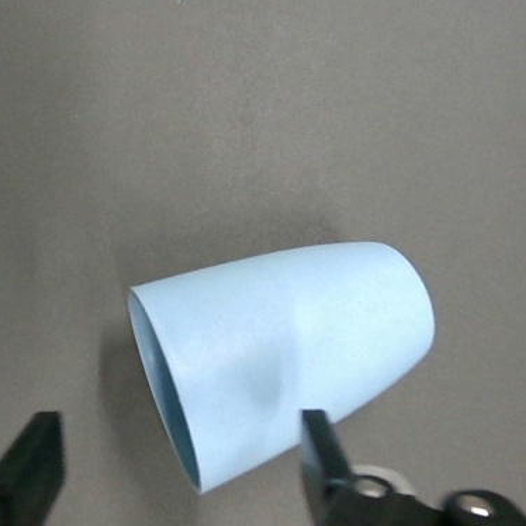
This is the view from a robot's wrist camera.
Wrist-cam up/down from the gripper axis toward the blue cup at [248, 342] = Up
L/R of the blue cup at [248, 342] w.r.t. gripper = Right
